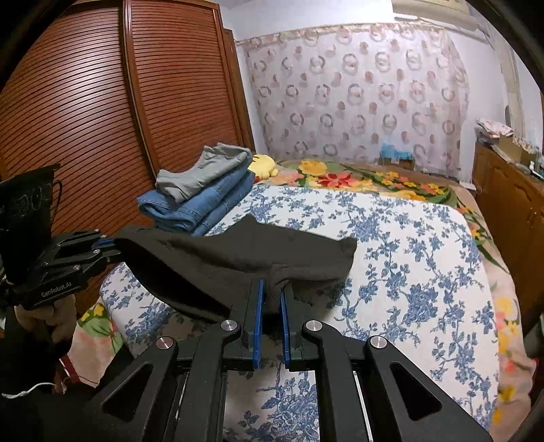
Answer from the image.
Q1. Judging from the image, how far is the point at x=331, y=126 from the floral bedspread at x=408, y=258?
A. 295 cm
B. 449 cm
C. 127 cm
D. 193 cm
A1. D

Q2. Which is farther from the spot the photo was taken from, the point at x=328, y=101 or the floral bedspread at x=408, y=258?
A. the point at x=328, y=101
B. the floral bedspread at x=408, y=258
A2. A

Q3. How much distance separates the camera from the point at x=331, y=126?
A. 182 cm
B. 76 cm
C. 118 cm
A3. A

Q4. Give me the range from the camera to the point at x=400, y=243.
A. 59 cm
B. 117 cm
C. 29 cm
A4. C

